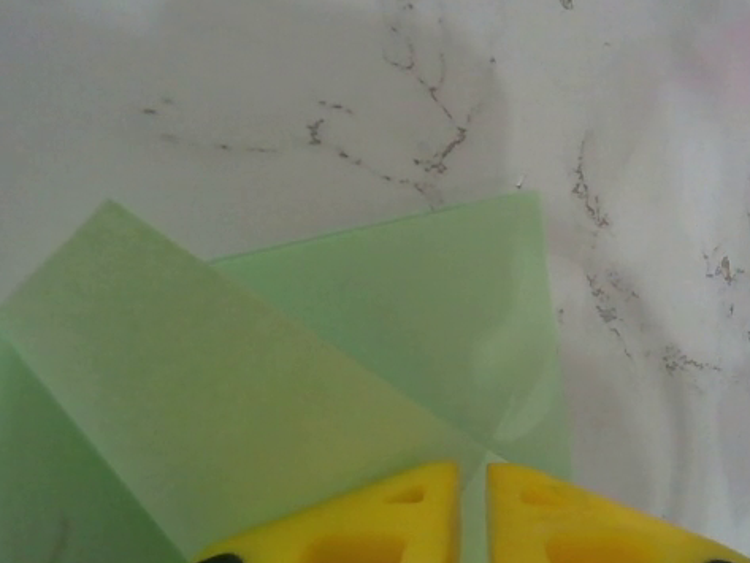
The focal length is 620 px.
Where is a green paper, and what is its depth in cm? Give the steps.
Position in the image: (232, 419)
Edges: (152, 515), (286, 317)
Size in the image = sqrt((286 - 152)**2 + (515 - 317)**2) = 239 px
Physical size ~ 2.7 cm
Distance = focal length * physical size / size in the image = 620 * 2.7 / 239 = 7.0 cm
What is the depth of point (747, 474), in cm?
18.3
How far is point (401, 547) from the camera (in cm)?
6.7
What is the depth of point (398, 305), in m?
0.09
